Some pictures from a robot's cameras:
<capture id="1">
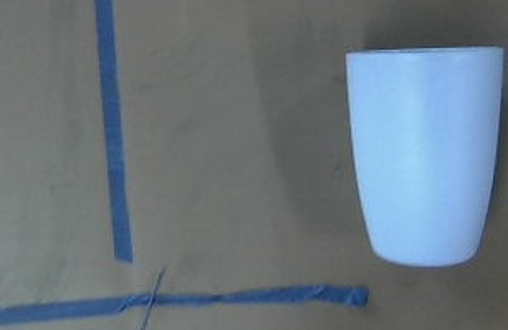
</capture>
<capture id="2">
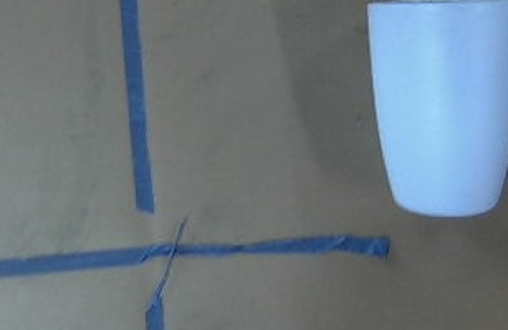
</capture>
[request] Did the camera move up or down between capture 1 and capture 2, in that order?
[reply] Down
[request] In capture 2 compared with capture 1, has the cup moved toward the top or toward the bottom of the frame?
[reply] Toward the top
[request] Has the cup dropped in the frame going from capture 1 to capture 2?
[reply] No
